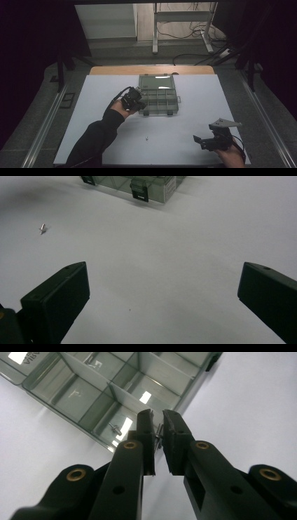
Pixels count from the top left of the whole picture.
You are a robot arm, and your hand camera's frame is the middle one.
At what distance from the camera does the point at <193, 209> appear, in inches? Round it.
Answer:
That's 9 inches.
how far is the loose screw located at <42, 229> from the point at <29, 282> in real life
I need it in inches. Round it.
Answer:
About 4 inches apart.
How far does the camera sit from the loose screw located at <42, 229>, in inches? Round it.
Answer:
The depth is 9 inches.
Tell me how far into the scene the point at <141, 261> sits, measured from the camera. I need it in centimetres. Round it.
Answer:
It's about 19 centimetres away.
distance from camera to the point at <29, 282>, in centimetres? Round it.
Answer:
Roughly 20 centimetres.
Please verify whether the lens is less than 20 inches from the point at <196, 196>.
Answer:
yes
